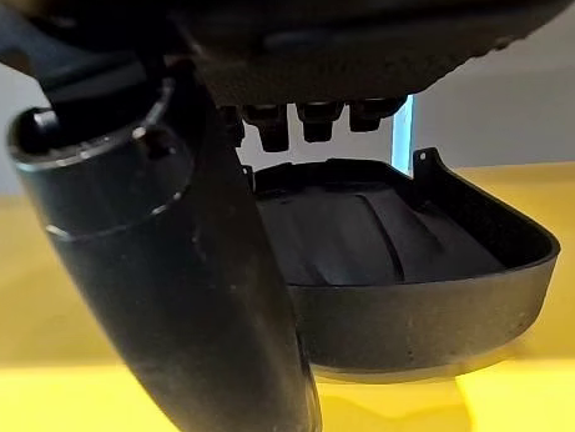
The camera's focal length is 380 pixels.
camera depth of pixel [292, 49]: 2.2 in.
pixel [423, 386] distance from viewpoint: 4.6 in.
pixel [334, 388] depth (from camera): 4.7 in.
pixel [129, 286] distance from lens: 2.2 in.
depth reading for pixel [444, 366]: 4.8 in.
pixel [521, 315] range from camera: 4.8 in.
